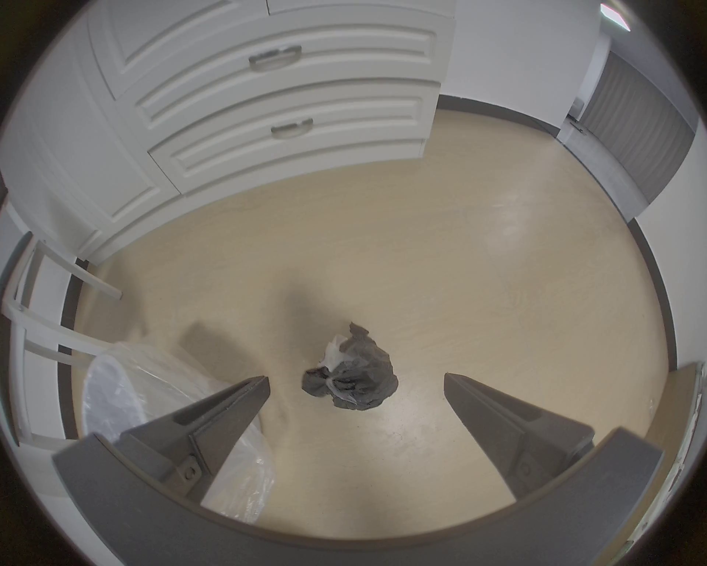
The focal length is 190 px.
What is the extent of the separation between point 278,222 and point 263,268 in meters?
0.136

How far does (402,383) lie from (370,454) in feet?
0.460

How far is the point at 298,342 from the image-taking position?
34.8 cm

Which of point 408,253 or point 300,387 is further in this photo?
point 408,253

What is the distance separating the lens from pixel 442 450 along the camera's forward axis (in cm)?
25.7

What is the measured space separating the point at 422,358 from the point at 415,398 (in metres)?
0.073

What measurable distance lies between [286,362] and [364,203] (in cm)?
41.7

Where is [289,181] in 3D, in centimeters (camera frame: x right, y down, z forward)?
(-20.0, -31.9, 53.5)

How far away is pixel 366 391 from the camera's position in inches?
6.46

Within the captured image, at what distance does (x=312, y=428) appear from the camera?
0.285 m

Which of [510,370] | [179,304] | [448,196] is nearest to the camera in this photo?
[510,370]

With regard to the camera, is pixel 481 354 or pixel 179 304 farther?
pixel 179 304

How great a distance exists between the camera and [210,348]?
1.125 ft

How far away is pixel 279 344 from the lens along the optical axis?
0.347 metres

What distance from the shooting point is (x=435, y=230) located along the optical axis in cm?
44.1

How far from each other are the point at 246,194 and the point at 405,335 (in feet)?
2.005

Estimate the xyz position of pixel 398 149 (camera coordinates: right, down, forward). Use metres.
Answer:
(0.142, -0.424, 0.521)

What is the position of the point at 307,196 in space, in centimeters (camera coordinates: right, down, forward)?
(-13.0, -24.2, 50.1)

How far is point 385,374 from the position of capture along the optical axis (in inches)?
6.86

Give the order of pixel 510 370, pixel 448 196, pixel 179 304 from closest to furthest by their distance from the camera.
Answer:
pixel 510 370 → pixel 179 304 → pixel 448 196

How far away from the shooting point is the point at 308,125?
395 mm

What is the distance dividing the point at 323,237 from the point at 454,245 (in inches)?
12.43

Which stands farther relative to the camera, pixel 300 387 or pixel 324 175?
pixel 324 175
